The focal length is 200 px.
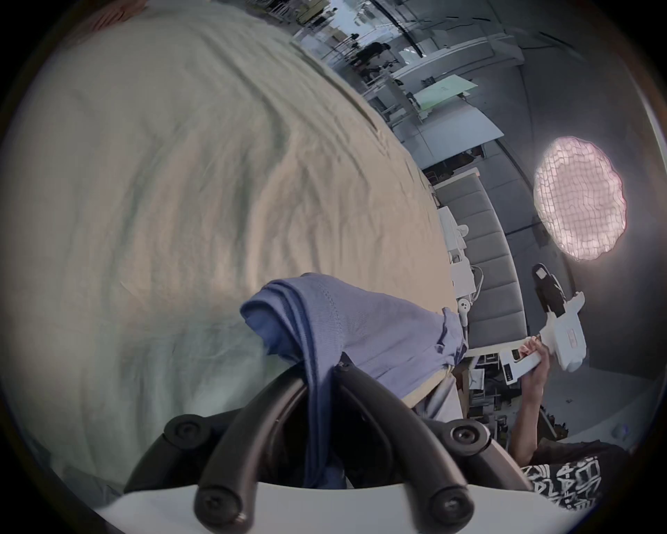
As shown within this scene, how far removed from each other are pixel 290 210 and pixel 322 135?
18.9cm

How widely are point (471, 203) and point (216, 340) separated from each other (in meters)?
1.448

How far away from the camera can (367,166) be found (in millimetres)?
386

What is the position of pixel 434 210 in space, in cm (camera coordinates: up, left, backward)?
(30.8, -54.0, -94.2)

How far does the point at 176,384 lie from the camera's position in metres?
0.081

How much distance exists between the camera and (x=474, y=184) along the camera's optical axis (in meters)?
1.060

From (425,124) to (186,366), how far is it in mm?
4399

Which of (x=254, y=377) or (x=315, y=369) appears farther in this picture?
(x=254, y=377)

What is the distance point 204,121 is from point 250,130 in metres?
0.056

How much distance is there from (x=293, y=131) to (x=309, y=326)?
0.853 ft

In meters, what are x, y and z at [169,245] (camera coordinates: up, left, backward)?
(0.014, 0.107, -0.100)

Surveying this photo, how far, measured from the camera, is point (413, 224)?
52.7cm

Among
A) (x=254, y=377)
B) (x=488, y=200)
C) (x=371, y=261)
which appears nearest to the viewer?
(x=254, y=377)

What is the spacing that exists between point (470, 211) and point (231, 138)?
4.465 feet

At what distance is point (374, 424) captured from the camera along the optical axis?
0.171ft

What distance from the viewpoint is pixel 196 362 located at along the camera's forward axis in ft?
0.312

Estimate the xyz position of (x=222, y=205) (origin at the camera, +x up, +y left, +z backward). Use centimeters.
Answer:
(4.9, 8.8, -13.6)

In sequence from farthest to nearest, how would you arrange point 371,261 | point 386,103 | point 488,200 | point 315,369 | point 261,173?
point 386,103 > point 488,200 > point 371,261 > point 261,173 > point 315,369

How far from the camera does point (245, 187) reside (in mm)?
155

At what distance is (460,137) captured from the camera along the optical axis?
7.309 ft

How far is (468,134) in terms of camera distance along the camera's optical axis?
2130 mm

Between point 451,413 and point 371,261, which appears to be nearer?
point 371,261

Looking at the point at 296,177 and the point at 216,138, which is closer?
the point at 216,138
